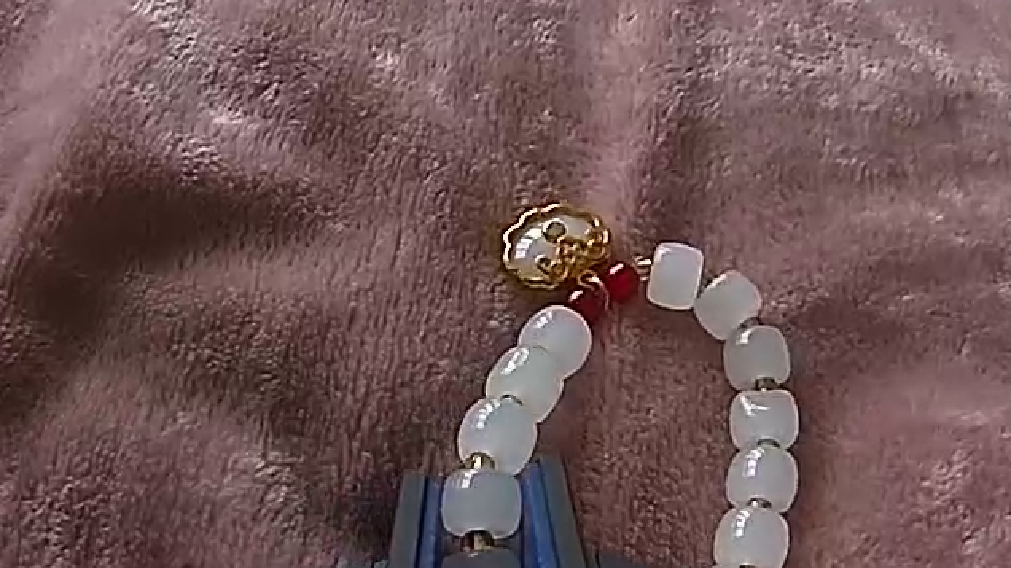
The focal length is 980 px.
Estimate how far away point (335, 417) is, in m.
0.133
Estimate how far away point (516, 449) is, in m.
0.128
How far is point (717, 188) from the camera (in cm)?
17.1
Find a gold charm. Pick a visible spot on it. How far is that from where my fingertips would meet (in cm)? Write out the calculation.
Where the fingertips would meet: at (459, 504), depth ~ 13.1 cm
Gold charm: at (553, 247), depth ~ 15.5 cm
Forward = object depth - fingertip depth = 15.5 - 13.1 = 2.4 cm
Right of the fingertips ~ 1.5 cm
Down from the fingertips ~ -3.5 cm
Distance = sqrt(forward**2 + right**2 + down**2) = sqrt(2.4**2 + 1.5**2 + (-3.5)**2) = 4.5 cm
